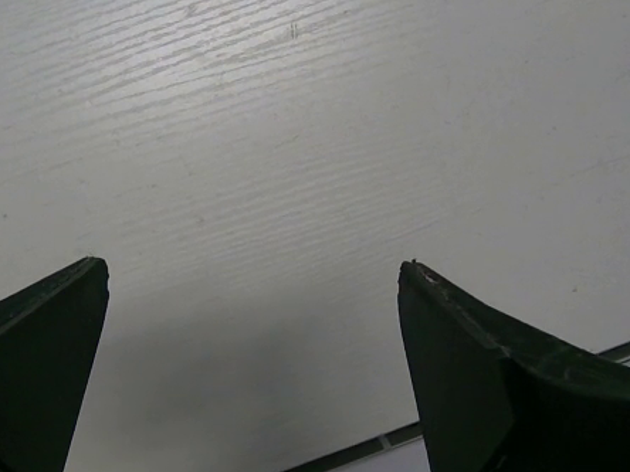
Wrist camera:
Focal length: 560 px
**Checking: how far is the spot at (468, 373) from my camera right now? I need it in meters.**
Somewhere near 0.099 m.

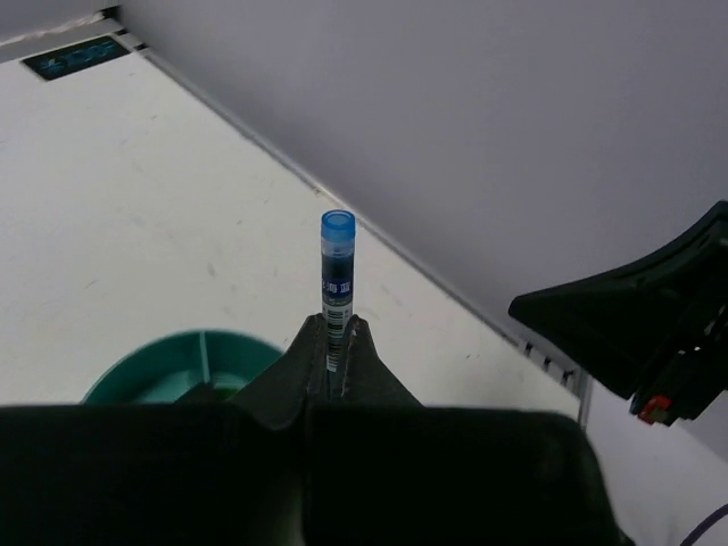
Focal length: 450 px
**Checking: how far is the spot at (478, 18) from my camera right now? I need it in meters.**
Somewhere near 0.392 m.

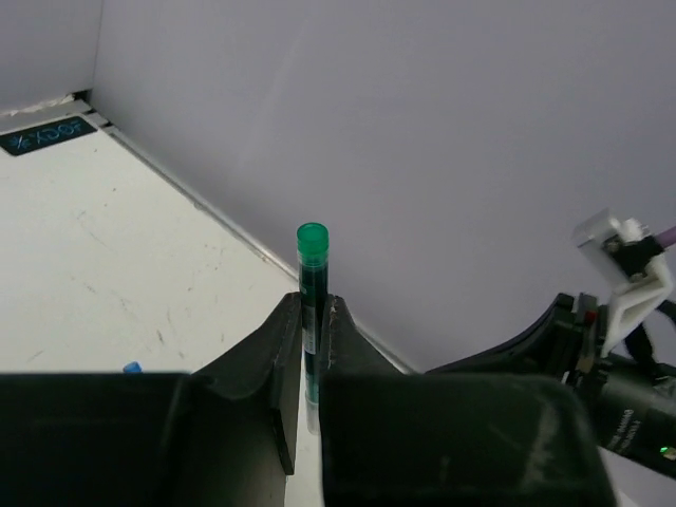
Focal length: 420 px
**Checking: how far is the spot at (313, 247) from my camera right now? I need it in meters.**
Somewhere near 0.124 m.

